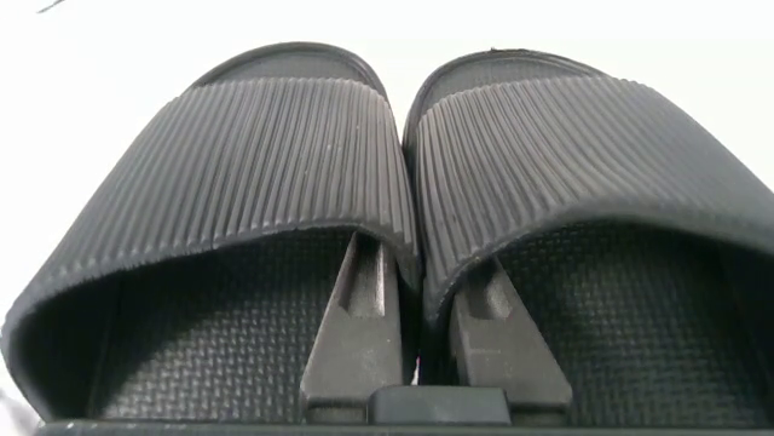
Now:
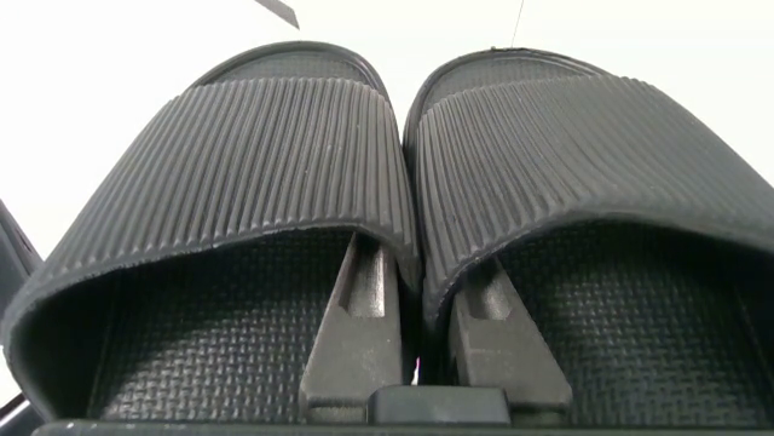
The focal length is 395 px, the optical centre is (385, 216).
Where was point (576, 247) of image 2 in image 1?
moved
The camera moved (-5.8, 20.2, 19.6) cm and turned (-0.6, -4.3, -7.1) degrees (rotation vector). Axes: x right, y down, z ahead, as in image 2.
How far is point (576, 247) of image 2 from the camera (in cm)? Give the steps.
In image 1: it moved, so can't triangulate
Estimated depth: about 10.0 cm
